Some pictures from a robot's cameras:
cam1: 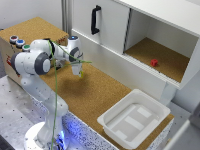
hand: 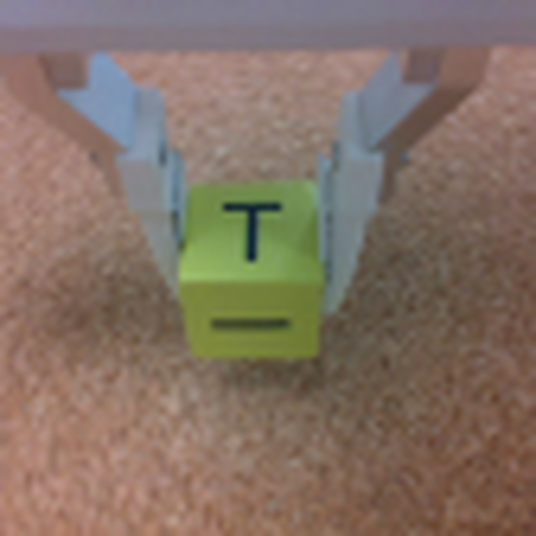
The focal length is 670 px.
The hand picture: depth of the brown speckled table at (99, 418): 21.4 centimeters
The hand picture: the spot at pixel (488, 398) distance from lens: 20.6 centimeters
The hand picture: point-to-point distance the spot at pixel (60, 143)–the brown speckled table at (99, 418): 14.9 centimeters
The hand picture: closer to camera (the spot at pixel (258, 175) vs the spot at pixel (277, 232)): The spot at pixel (277, 232)
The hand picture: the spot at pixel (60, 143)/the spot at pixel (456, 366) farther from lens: The spot at pixel (60, 143)
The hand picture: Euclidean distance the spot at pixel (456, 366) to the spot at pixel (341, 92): 15.6 centimeters
